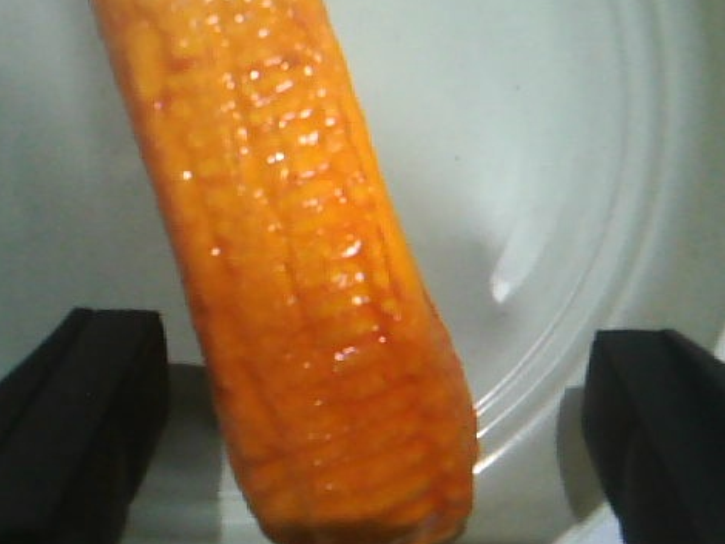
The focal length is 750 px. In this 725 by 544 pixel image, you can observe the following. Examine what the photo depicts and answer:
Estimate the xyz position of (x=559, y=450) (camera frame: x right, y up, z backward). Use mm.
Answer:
(38, -34, -149)

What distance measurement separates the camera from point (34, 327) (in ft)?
0.47

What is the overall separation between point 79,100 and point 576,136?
3.88 inches

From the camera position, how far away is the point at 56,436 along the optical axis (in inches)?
3.24

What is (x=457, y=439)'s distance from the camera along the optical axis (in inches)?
4.54

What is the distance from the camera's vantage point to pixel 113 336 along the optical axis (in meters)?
0.10

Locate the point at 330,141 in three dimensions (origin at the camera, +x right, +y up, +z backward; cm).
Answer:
(-0.5, 1.9, -10.9)

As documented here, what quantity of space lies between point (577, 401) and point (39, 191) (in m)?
0.11

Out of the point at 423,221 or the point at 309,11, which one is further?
the point at 423,221

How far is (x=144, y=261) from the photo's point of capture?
145mm

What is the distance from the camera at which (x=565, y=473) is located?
0.15m

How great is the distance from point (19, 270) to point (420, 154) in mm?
79

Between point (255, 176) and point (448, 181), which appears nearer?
point (255, 176)

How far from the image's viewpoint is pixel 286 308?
0.355 feet

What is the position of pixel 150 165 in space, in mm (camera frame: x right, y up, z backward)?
(-30, 15, -109)

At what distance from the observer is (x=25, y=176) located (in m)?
0.14

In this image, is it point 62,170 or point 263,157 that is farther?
point 62,170

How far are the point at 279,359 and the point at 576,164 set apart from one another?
3.20 inches

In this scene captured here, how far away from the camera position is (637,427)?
0.09 m

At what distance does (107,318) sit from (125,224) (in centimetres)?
4.4
